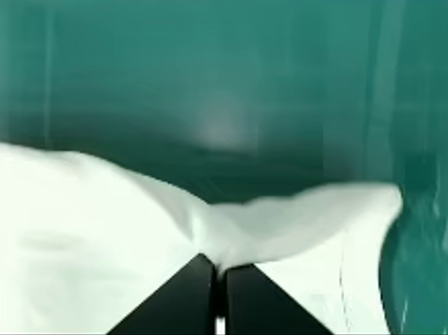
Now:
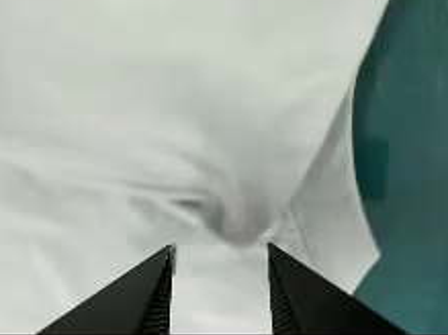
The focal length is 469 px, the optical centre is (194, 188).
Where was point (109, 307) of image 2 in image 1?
on the gripper
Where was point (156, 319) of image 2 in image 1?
on the gripper
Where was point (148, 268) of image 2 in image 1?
on the gripper
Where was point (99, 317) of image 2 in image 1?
on the gripper
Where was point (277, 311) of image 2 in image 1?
on the gripper
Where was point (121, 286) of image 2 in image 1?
on the gripper
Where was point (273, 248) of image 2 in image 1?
on the gripper
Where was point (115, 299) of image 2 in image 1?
on the gripper
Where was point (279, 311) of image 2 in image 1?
on the gripper
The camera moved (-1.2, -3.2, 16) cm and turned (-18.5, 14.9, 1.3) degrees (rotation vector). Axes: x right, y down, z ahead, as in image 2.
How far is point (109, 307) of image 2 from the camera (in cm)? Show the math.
Match in image 1: it moves with the camera, so can't triangulate
Depth ≈ 11.8 cm
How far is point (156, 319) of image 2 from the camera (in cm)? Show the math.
Match in image 1: it moves with the camera, so can't triangulate
Depth ≈ 14.0 cm
